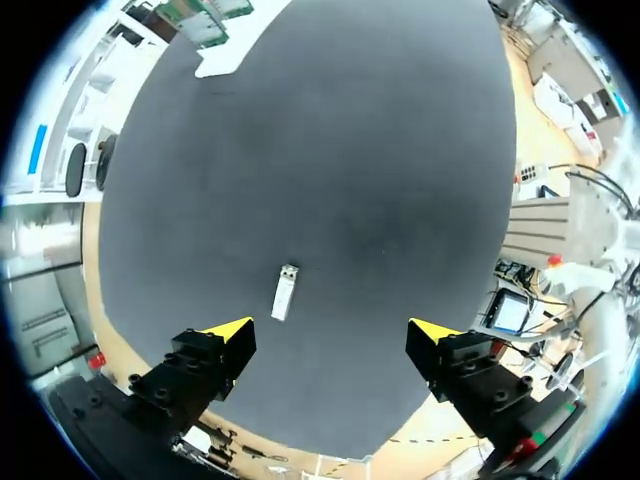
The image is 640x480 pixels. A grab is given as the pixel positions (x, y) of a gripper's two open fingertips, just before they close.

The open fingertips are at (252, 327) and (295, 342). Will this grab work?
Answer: No

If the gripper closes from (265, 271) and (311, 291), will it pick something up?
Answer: Yes

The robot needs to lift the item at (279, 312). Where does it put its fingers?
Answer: [[267, 287], [303, 300]]

